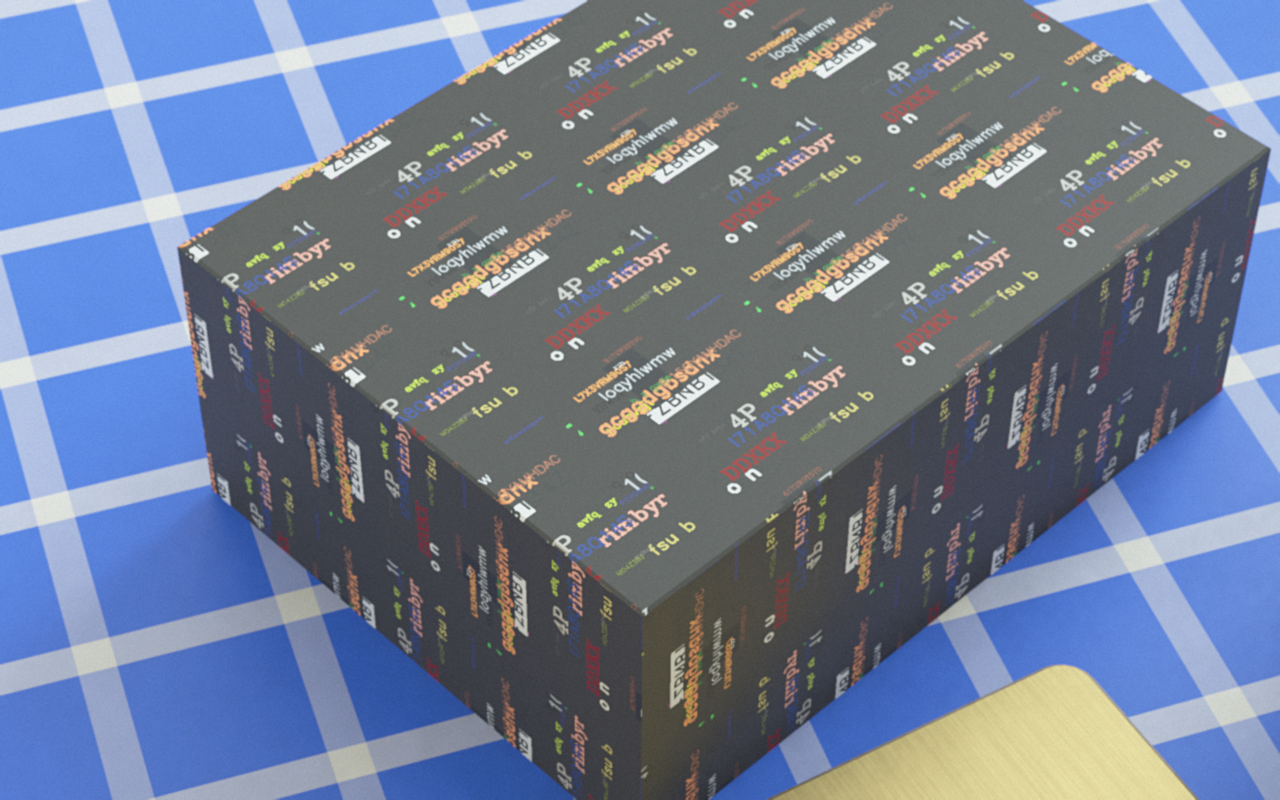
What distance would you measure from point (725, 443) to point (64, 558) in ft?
0.659

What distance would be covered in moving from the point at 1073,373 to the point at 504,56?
0.174 meters

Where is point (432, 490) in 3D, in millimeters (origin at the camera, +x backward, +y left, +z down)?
(-728, 49, 22)

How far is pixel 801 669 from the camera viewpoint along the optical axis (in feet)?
2.480

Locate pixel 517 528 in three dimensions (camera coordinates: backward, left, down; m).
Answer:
(-0.705, 0.028, 0.030)

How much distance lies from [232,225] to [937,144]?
0.599ft

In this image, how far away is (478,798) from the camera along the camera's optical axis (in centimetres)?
75.9

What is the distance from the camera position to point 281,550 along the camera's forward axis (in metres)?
0.815

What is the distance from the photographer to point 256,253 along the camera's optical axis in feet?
2.498

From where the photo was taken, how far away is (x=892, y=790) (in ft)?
2.448

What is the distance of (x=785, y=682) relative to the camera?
2.471ft

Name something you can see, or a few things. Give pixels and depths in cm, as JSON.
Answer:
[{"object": "box", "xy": [714, 353], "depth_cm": 73.8}]

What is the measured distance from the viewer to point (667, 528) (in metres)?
0.698

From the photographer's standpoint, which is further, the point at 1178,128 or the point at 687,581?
the point at 1178,128

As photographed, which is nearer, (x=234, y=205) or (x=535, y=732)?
(x=535, y=732)

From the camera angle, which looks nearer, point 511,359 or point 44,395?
point 511,359

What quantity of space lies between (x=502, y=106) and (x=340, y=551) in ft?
0.407

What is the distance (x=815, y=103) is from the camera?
2.632 ft
